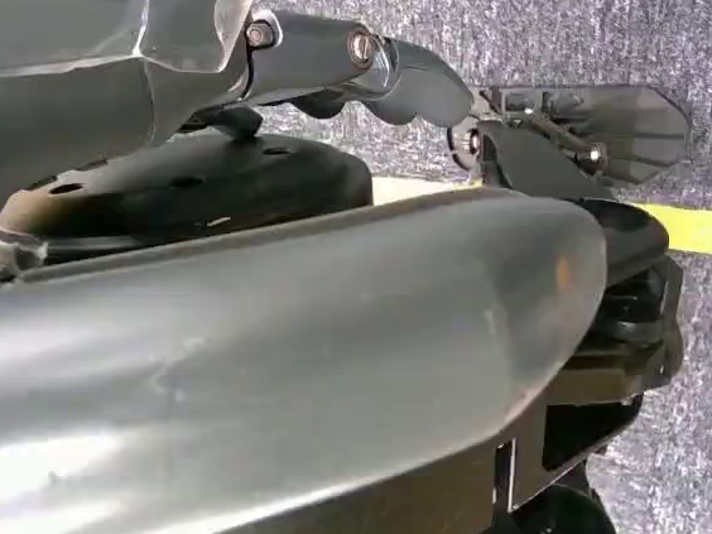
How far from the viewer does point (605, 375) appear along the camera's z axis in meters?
0.20

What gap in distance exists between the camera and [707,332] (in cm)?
62.9

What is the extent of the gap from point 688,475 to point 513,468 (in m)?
0.66

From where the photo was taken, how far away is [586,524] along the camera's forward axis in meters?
0.33

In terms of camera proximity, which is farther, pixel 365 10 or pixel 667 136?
pixel 365 10

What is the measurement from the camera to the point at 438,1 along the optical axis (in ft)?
2.14

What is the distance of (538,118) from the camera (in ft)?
1.82

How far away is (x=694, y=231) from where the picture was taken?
23.33 inches

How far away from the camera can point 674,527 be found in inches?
30.09

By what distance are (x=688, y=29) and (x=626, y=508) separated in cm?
62.1

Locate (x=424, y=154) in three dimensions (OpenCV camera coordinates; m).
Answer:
(0.091, -0.152, 0.744)

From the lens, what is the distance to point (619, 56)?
1.878 feet

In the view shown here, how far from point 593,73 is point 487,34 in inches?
5.01

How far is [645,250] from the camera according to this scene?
211mm

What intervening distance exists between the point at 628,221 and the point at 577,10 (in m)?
0.43

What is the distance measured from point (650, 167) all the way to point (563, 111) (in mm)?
105

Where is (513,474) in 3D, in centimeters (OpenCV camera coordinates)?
(5.6, 7.5, 20.2)

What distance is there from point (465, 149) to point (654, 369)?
500 millimetres

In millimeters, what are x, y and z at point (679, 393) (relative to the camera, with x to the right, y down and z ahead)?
(383, 150, 676)

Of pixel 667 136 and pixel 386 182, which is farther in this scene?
pixel 386 182
